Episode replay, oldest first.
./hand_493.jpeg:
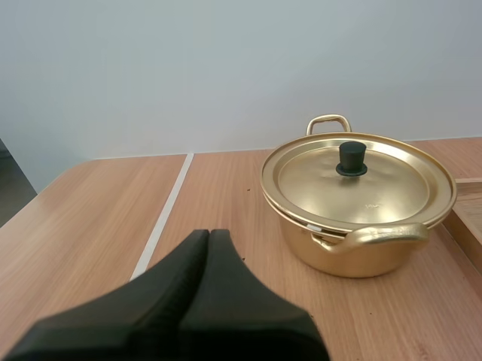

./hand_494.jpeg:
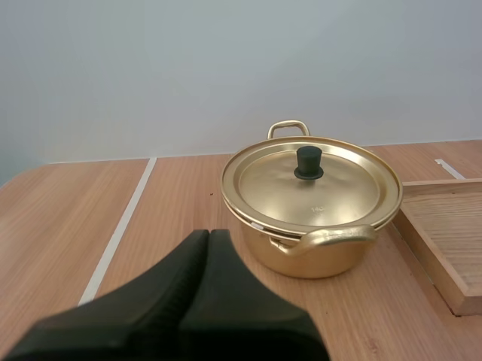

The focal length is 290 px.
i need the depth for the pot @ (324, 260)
24.6 cm.

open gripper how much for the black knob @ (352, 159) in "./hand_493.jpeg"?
2.1 cm.

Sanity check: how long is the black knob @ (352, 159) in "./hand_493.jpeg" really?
3.3 cm.

